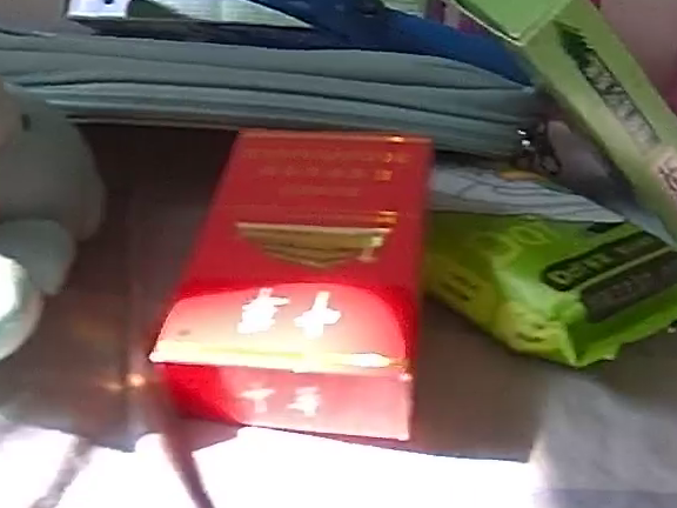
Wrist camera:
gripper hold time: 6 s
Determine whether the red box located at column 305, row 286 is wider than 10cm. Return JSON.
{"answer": false}
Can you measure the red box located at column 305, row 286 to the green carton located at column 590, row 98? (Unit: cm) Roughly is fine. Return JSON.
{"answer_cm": 12}
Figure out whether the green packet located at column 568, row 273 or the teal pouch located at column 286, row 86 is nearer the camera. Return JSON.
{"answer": "green packet"}
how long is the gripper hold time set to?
6 seconds
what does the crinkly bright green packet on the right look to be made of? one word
Plastic
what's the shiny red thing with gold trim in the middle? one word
Box
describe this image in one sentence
A shiny box with gold trim sits in the middle of a cluttered surface, with green packaging to its right and a grey-green zippered item behind it.
